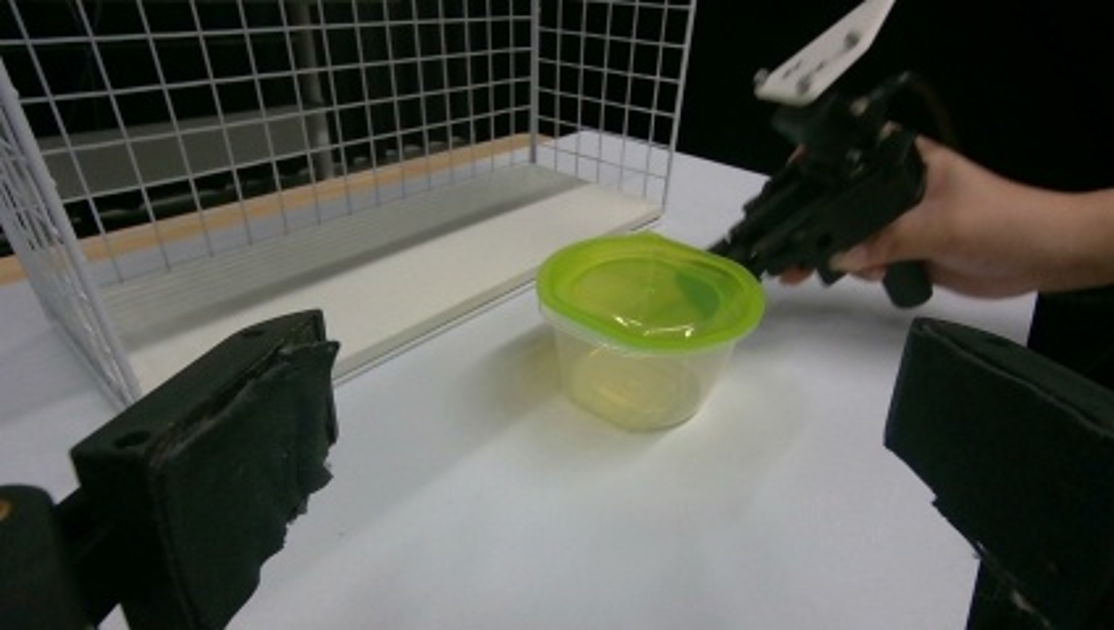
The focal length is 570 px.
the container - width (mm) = 86
